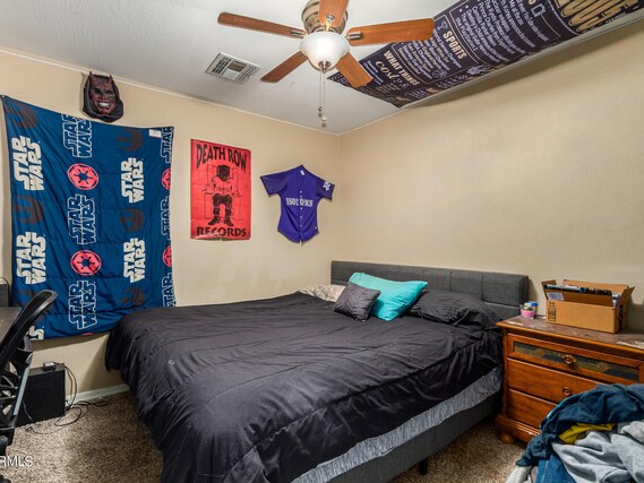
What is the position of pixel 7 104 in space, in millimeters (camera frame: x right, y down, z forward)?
(-2264, -986, 2292)

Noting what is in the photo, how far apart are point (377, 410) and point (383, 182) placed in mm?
2590

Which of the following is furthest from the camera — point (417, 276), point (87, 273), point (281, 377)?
point (417, 276)

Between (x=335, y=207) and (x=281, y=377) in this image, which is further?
(x=335, y=207)

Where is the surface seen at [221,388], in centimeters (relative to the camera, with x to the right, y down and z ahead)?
(-41, 60, 131)

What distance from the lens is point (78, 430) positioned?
86.3 inches

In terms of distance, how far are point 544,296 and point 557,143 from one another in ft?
3.63

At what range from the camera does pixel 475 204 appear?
2.81 meters

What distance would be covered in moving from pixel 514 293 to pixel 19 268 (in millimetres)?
3651

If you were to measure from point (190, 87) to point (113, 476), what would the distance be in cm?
295

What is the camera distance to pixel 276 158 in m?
3.71

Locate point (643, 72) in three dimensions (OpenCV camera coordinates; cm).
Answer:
(197, -104, 203)

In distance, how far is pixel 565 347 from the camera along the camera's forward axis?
6.16 ft

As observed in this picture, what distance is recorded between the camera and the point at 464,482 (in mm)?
1749

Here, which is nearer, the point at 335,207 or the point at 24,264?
the point at 24,264

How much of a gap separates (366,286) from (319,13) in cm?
208

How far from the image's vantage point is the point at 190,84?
2.88m

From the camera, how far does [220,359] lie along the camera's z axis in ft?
5.31

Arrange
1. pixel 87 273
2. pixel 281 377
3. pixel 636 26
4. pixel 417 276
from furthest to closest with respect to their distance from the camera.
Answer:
pixel 417 276 > pixel 87 273 > pixel 636 26 > pixel 281 377

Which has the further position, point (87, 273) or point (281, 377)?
point (87, 273)

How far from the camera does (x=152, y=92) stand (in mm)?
2925

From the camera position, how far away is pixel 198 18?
6.65ft

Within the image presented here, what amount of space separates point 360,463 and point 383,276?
2.13m
